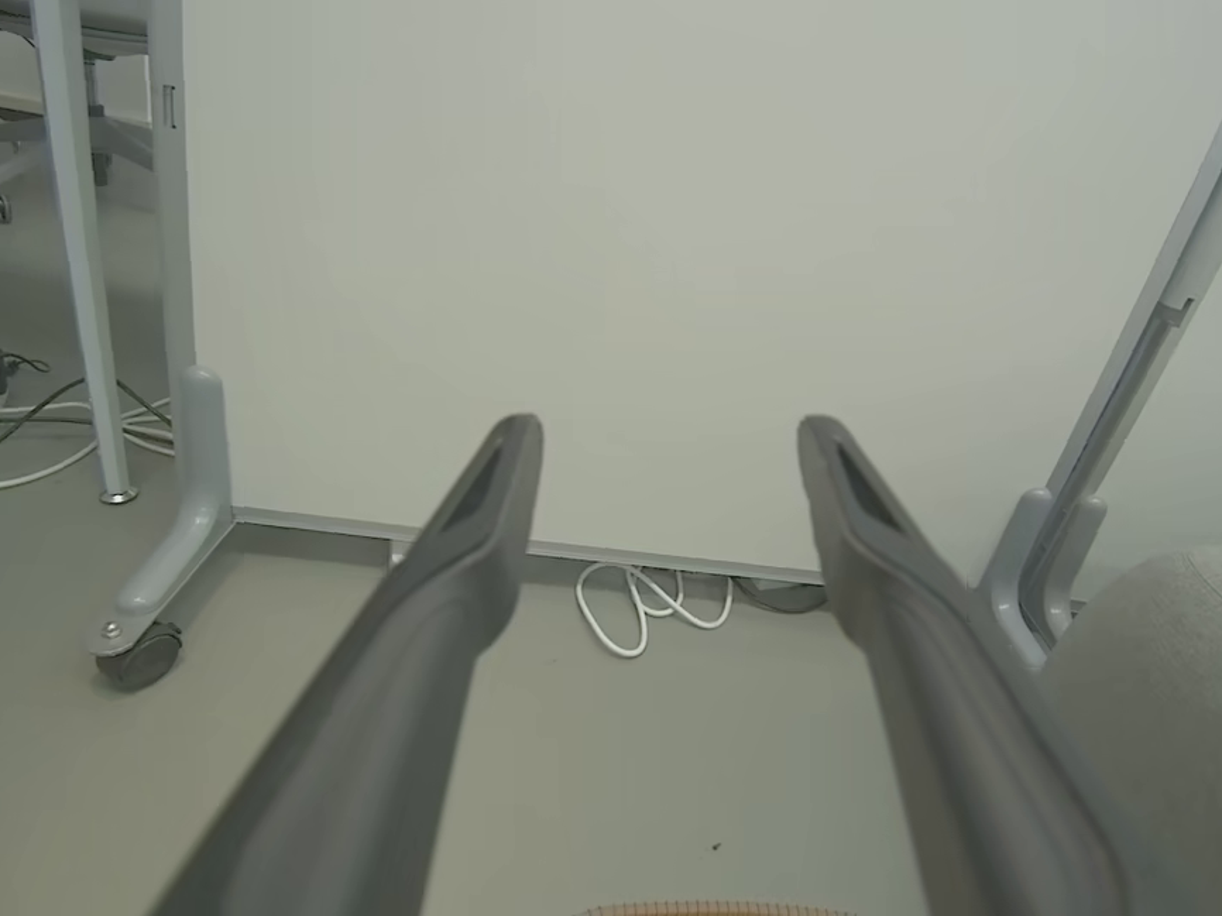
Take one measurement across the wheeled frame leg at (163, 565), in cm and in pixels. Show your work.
Physical size ≈ 27.5 cm
Edges: (120, 686), (223, 404)
Size in pixels = √((223 - 120)² + (686 - 404)²) = 300 px
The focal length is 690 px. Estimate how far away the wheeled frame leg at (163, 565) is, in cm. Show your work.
Distance = focal length × physical size / size in pixels = 690 × 27.5 / 300 = 63.2 cm
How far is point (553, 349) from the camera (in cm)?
70.6
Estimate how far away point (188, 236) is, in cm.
62.7
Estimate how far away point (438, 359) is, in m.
0.700
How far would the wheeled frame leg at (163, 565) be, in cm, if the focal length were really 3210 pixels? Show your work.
Distance = focal length × physical size / size in pixels = 3210 × 27.5 / 300 = 294.2 cm
